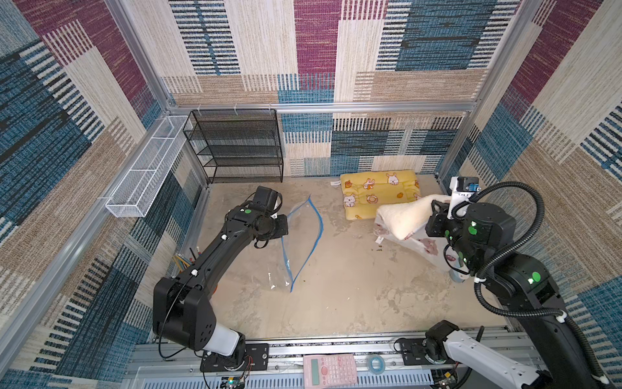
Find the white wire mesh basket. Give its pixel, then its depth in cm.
(136, 194), 71.8 cm
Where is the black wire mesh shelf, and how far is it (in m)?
(233, 146), 1.108 m
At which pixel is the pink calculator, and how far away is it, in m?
(319, 371), 0.715 m
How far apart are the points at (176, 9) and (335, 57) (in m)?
0.494
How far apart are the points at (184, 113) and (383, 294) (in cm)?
99.8
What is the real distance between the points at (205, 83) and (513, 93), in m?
1.049
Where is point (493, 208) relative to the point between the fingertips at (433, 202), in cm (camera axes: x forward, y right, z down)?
-20.0, 0.5, 1.1
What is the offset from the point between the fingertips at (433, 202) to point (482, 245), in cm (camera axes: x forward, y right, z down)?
-19.8, -1.2, 7.5
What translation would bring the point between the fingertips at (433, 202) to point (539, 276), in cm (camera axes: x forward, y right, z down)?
-23.3, 5.5, 11.8
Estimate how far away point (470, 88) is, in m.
0.924
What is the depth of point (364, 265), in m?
0.941
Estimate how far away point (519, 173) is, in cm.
78.5
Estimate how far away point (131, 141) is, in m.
0.770
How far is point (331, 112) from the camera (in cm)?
100.0
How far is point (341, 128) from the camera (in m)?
1.063
